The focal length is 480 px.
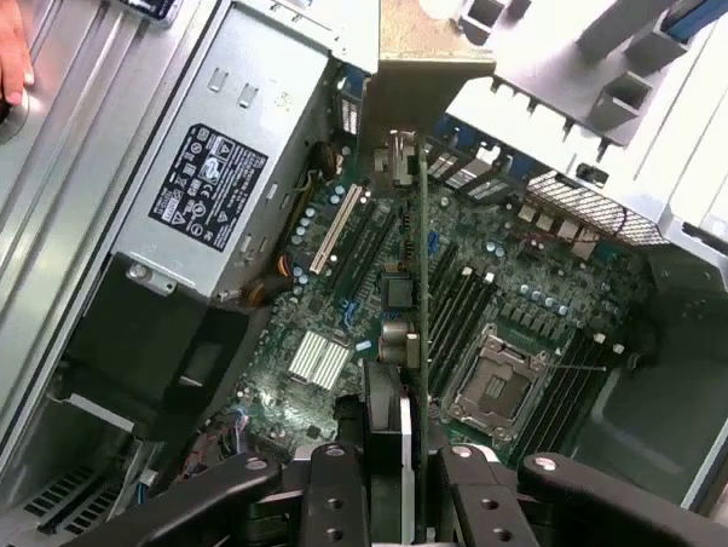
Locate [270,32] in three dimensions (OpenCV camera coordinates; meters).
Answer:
(-0.056, -0.144, 0.283)

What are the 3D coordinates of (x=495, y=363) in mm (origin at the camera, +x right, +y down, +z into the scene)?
(120, 83, 436)

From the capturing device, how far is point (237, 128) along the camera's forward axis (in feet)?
0.932

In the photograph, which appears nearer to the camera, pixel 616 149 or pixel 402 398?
pixel 402 398

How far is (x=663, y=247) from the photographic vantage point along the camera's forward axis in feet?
1.204

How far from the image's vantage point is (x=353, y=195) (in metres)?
0.418

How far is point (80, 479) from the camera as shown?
1.327 feet

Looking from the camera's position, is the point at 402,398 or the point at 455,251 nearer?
the point at 402,398

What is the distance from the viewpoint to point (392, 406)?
126 mm

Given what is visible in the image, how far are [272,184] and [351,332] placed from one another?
176mm

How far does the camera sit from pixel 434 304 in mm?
434

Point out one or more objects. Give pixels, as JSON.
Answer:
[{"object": "thin card", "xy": [422, 284]}]

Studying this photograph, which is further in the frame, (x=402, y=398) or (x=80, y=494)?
(x=80, y=494)

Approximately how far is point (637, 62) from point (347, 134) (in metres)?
0.285

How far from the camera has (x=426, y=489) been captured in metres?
0.113

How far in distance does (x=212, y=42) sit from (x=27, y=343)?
0.356 m

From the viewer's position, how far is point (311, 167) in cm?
39.2

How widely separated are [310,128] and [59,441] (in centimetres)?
30.2
